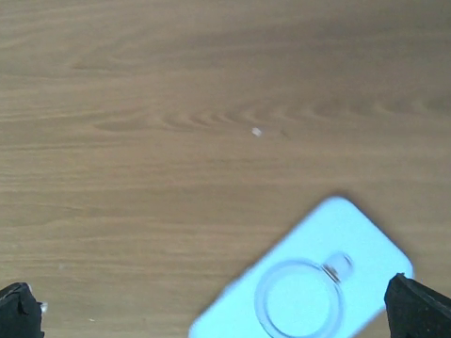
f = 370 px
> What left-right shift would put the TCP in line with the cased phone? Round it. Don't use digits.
Right by five centimetres.
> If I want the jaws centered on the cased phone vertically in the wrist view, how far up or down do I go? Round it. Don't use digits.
Down by thirteen centimetres.
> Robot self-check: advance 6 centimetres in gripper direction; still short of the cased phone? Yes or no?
Yes.
